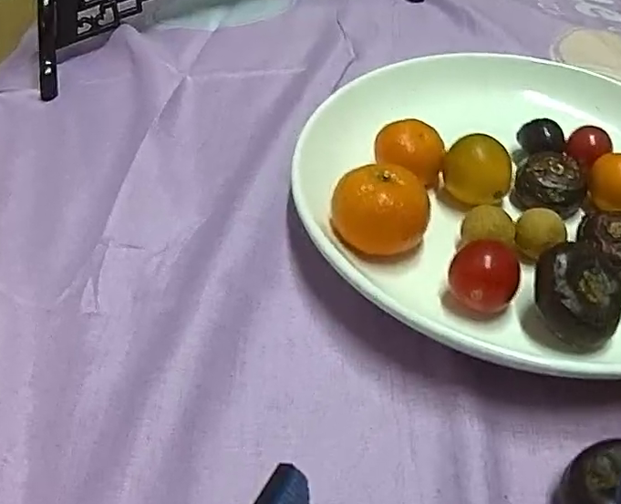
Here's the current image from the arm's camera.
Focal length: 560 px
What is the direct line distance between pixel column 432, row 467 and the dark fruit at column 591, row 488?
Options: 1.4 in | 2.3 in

2.3 in

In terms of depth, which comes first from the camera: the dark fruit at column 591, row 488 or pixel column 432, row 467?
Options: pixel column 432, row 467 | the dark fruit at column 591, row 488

the dark fruit at column 591, row 488

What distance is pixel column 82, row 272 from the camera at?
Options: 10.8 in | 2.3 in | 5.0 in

10.8 in

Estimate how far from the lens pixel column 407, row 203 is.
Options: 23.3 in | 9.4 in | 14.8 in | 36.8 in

9.4 in

